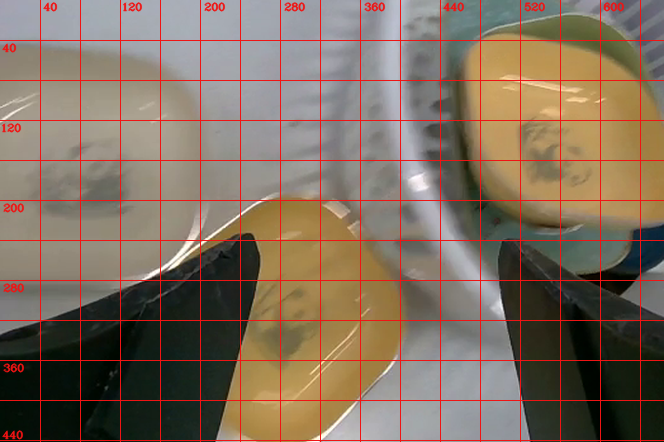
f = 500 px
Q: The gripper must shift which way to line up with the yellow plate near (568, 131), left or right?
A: Confirmed: right.
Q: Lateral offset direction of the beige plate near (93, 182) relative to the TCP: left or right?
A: Confirmed: left.
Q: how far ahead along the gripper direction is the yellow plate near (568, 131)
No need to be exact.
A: 15 cm ahead.
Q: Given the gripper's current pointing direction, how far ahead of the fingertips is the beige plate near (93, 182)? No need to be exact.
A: 12 cm.
